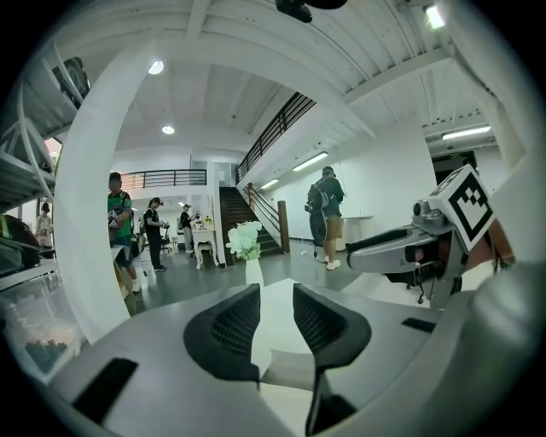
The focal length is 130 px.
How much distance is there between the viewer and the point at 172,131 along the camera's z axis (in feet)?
12.662

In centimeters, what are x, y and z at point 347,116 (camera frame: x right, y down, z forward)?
(114.2, -164.5, 154.7)

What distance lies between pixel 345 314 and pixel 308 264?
237.4cm

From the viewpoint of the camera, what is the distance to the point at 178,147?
4.737m

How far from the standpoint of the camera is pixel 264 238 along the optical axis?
3354 millimetres

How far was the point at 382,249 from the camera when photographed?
11.5 centimetres

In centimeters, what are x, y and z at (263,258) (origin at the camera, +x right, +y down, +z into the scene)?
(-26.4, 83.4, 280.6)

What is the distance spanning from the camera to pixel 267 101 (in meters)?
3.776

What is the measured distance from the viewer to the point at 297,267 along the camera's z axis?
214.5cm

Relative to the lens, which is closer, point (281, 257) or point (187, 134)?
point (281, 257)

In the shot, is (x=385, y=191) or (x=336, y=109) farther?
(x=385, y=191)

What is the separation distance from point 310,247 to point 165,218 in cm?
583.9

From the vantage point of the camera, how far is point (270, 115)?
435.8cm

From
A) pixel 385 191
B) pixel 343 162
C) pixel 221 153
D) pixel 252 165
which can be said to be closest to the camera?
pixel 385 191

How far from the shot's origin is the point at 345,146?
2.647 m

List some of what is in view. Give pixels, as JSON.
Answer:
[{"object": "case", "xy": [288, 368]}]

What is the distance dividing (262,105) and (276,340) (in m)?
5.980

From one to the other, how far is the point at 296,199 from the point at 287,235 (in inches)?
66.10
